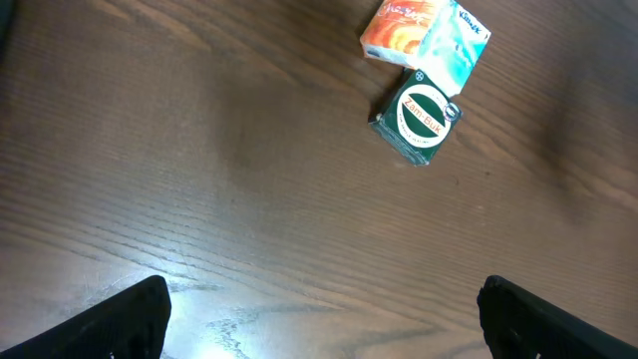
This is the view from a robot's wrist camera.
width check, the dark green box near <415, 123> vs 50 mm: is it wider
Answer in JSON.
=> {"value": true}
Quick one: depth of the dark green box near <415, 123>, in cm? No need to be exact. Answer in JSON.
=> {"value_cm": 28}
